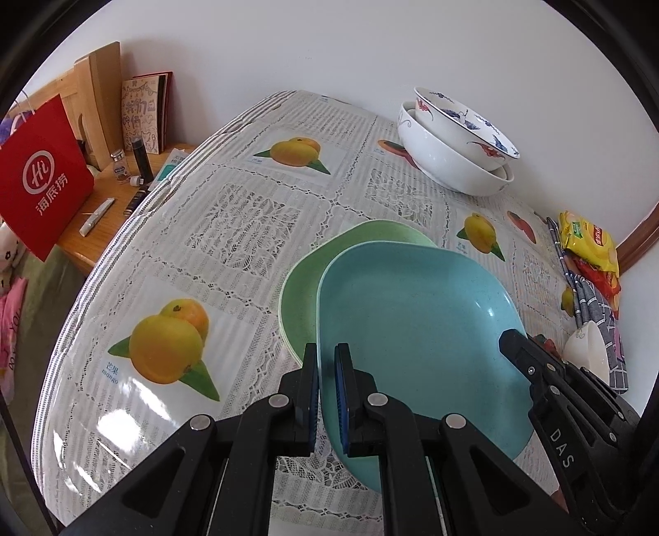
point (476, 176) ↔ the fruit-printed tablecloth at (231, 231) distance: 11.0 in.
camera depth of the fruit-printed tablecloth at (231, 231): 7.7 in.
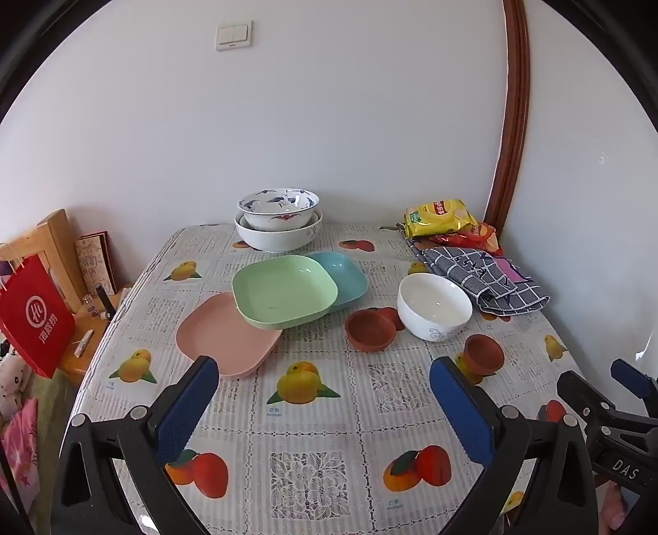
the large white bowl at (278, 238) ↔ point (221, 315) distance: 7.5 in.
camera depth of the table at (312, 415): 10.5 in.
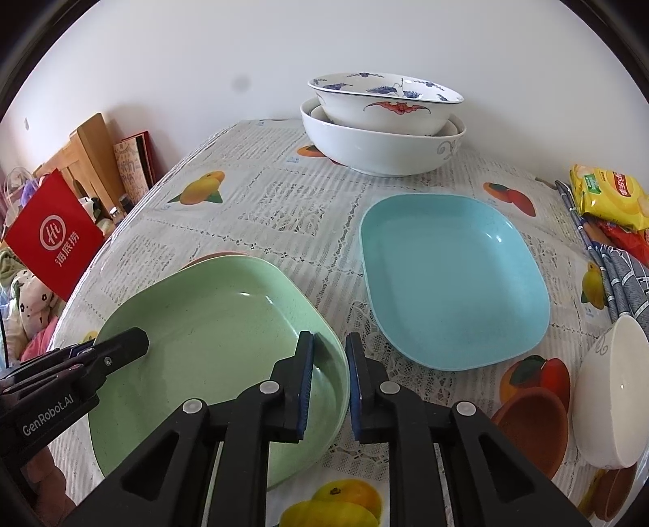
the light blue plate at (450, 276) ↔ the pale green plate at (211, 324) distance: 7.0 in.
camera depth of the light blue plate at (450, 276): 7.0 in.
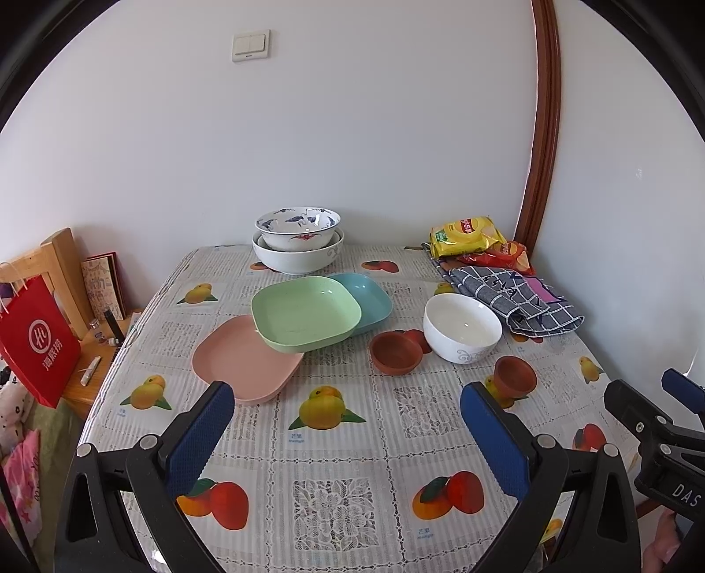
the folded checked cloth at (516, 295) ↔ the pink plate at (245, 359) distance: 20.5 in.
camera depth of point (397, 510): 8.3 in.
